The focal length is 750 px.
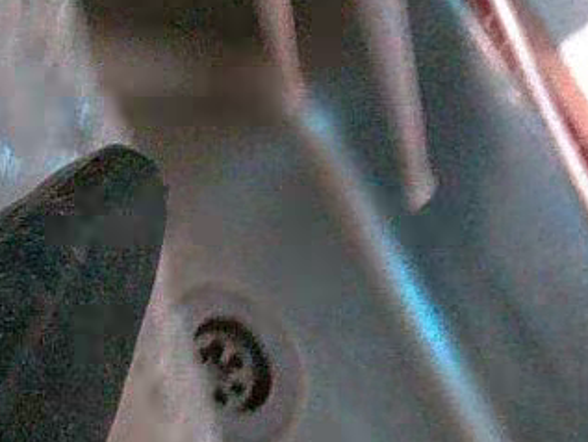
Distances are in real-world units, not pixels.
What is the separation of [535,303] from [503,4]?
0.177 metres

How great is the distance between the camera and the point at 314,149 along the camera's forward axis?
48.5 centimetres

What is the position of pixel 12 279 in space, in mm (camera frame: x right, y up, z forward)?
(-25, -5, 69)

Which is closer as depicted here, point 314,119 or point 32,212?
point 32,212

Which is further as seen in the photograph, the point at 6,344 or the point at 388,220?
the point at 388,220

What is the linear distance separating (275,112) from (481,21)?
142 millimetres

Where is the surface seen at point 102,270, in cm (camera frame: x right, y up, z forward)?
(-2.0, -0.5, 8.1)

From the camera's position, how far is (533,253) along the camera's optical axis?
421 mm

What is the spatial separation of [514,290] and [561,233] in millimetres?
44

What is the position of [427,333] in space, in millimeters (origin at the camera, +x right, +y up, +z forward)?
(82, -68, 459)

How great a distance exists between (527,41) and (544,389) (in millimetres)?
204

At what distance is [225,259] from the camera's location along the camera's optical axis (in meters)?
0.405

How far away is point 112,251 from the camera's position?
0.084 m

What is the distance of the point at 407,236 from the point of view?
468 millimetres

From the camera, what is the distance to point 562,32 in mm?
486

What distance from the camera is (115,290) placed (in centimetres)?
8.5

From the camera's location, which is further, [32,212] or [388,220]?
[388,220]

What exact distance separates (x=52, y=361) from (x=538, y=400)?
40.1 centimetres

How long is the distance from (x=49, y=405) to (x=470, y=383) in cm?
40.8

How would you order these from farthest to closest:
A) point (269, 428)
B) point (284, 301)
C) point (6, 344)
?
point (284, 301), point (269, 428), point (6, 344)

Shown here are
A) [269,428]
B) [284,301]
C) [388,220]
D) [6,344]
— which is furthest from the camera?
[388,220]

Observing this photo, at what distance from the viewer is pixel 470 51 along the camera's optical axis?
17.03 inches

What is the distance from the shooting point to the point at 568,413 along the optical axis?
0.415 metres
